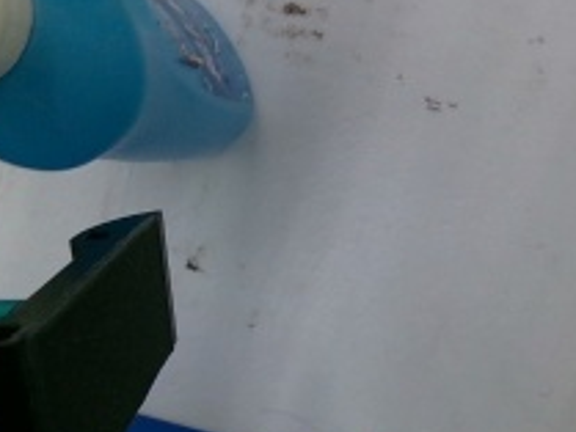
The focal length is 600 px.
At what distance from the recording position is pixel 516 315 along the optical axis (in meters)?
0.30

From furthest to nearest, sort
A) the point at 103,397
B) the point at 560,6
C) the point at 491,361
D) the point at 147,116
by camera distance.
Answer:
the point at 491,361
the point at 560,6
the point at 147,116
the point at 103,397

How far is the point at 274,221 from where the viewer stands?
303 mm

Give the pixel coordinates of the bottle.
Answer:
(42, 34)

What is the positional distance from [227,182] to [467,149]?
11.9cm

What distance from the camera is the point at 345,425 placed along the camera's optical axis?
0.32 meters

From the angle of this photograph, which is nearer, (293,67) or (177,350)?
(293,67)

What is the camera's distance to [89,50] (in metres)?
0.13

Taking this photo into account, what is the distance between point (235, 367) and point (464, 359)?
0.12 metres

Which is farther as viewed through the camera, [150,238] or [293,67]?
[293,67]

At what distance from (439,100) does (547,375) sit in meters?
0.15

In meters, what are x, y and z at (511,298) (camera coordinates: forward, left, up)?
(0.296, -0.115, -0.043)

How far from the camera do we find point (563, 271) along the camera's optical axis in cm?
29.1

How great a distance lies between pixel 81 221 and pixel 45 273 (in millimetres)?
33

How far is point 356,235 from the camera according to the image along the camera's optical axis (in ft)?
0.98

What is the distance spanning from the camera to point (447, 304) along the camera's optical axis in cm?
30.0

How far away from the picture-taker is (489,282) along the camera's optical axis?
0.971 feet

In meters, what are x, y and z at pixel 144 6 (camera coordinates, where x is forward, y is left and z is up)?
(0.165, 0.037, 0.055)
